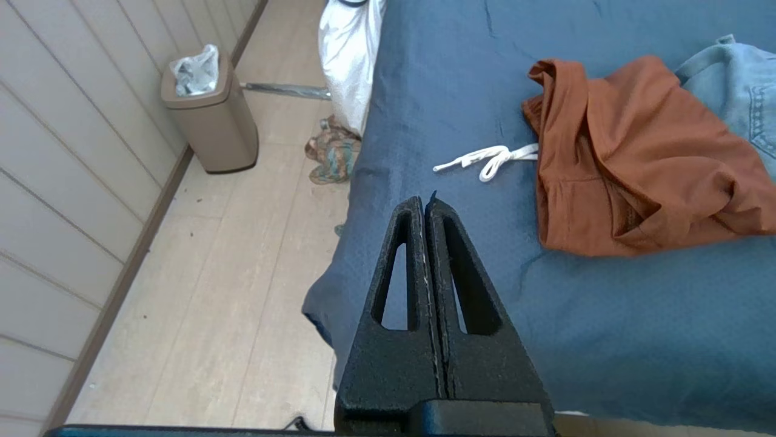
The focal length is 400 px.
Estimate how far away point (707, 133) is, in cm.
47.7
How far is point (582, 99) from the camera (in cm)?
49.2
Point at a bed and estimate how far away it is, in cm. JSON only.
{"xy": [606, 340], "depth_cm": 44.5}
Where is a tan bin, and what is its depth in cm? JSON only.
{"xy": [212, 115], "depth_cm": 111.2}
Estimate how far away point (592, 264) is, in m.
0.462
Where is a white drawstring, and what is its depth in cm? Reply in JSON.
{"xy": [499, 155], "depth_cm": 51.7}
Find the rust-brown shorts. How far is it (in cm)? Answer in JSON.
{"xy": [642, 158], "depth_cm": 46.2}
